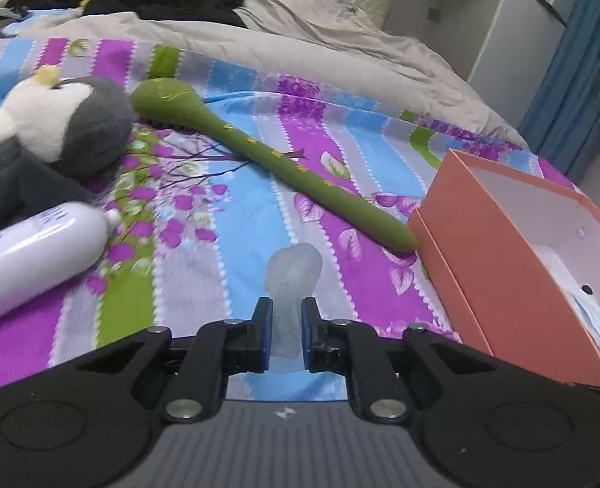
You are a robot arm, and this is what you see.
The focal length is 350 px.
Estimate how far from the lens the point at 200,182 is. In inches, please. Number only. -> 15
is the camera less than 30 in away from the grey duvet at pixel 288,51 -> Yes.
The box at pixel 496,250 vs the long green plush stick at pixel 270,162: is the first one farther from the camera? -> No.
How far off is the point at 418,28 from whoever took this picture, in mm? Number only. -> 1809
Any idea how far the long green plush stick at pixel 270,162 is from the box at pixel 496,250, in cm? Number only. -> 27
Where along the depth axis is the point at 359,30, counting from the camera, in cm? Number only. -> 90
